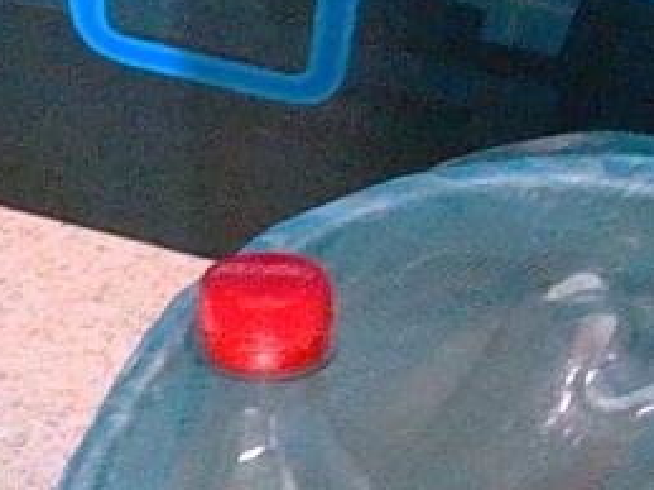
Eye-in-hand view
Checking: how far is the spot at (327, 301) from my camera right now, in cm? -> 21.8cm
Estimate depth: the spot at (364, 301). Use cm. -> 27.9cm
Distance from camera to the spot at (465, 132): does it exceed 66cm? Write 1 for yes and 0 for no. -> 0
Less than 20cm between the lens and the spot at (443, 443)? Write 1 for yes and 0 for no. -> 0
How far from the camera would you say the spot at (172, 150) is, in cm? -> 51.9cm
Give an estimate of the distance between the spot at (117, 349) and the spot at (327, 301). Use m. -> 0.348m
